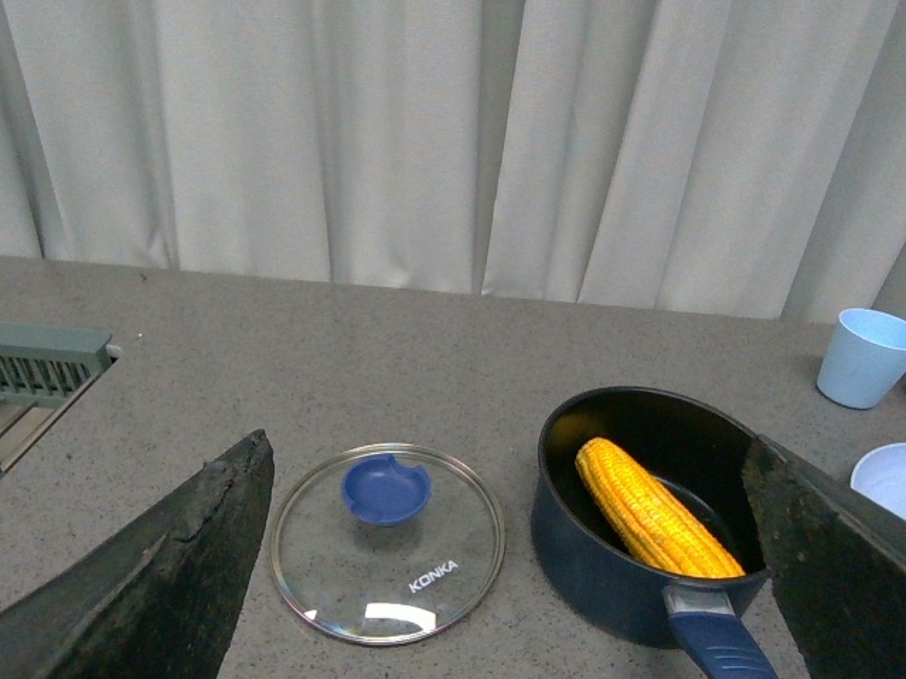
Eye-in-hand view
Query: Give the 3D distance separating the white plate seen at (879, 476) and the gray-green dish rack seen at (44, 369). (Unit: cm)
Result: 82.0
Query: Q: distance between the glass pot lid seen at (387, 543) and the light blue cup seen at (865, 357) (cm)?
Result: 49.1
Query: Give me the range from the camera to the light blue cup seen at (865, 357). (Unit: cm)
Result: 54.7
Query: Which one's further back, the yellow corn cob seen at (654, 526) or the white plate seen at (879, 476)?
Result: white plate
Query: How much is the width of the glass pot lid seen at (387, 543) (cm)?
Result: 16.6
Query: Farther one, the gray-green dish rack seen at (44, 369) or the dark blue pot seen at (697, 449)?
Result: gray-green dish rack
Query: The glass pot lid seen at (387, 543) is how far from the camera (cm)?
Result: 40.6
